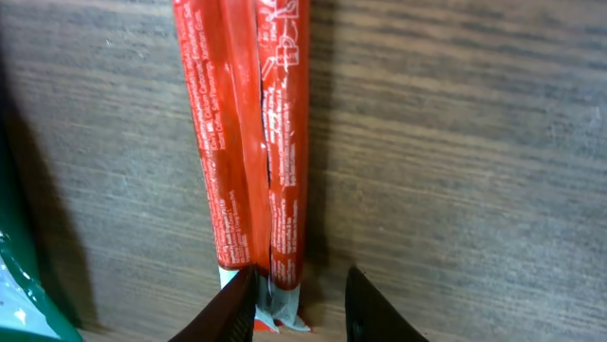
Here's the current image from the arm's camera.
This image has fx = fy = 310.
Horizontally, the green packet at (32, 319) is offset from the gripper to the left.
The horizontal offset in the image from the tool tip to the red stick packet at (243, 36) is 1.3 centimetres to the left.
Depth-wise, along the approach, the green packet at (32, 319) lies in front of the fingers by 1.4 centimetres.
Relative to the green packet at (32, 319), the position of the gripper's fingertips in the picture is higher.
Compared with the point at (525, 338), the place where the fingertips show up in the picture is higher.
